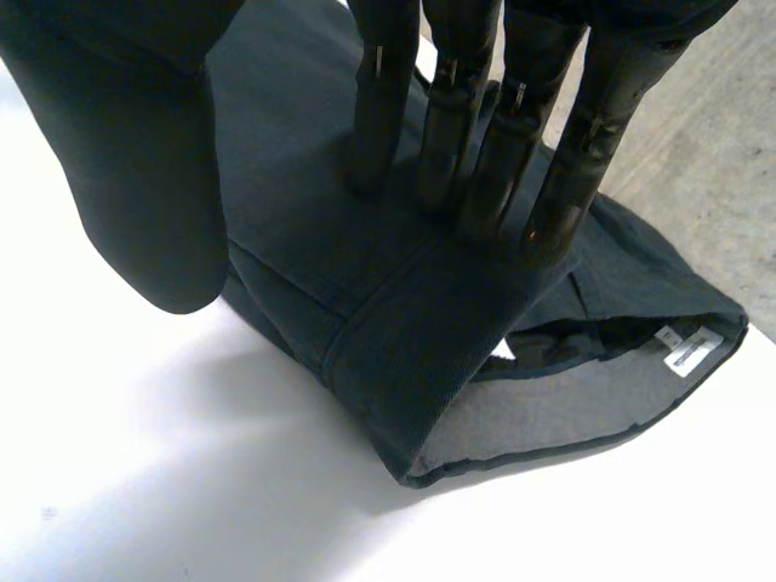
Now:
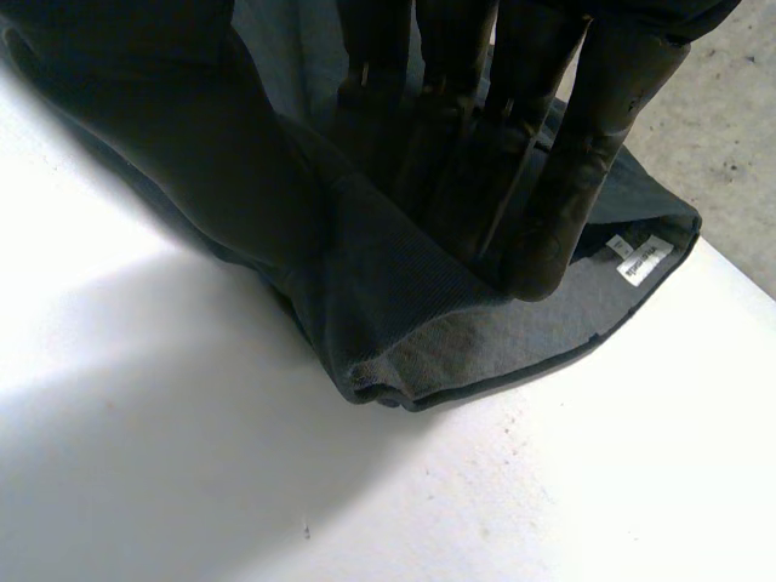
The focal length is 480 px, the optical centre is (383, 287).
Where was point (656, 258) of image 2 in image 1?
[706, 350]
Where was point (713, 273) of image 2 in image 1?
[768, 361]
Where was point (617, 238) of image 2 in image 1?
[666, 329]
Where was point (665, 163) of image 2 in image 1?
[712, 250]
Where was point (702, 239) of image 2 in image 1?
[755, 329]
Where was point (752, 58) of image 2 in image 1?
out of view
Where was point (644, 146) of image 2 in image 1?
[691, 233]
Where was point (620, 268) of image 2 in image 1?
[667, 359]
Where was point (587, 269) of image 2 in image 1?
[632, 362]
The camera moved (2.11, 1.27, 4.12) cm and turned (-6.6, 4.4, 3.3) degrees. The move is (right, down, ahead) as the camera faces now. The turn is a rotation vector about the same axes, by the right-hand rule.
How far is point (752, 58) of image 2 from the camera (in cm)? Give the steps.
In image 1: out of view, so can't triangulate
Depth ≈ 52.6 cm
